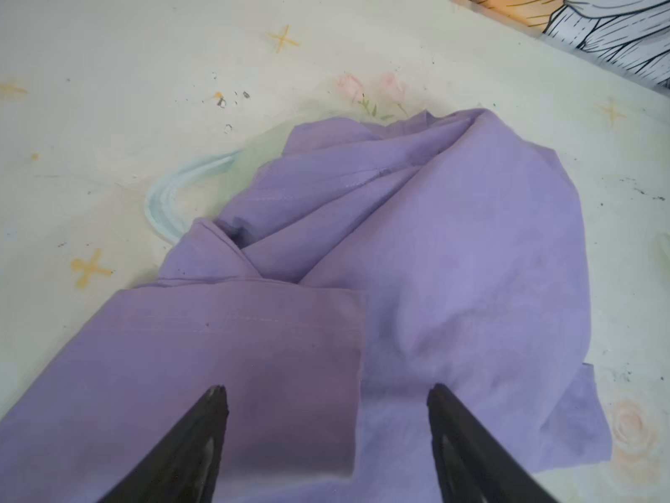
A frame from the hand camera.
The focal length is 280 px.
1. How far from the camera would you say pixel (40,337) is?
Its depth is about 0.159 m.
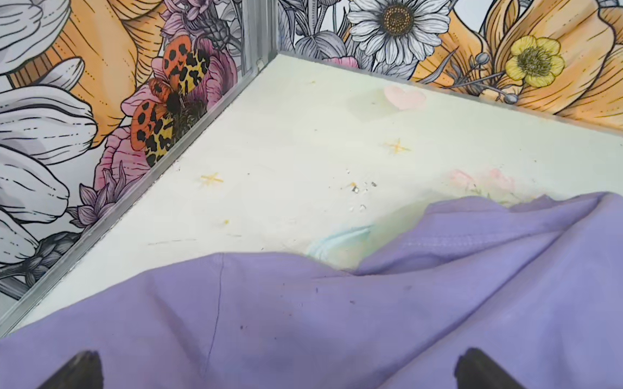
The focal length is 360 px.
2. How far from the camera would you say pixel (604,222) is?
Its depth is about 0.257 m.
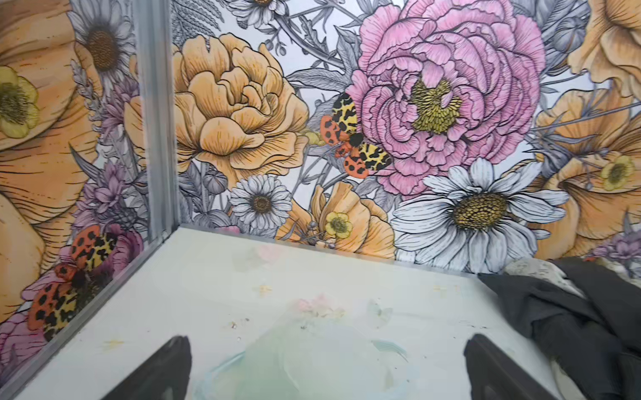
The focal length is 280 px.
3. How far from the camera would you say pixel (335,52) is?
Its depth is about 0.479 m.
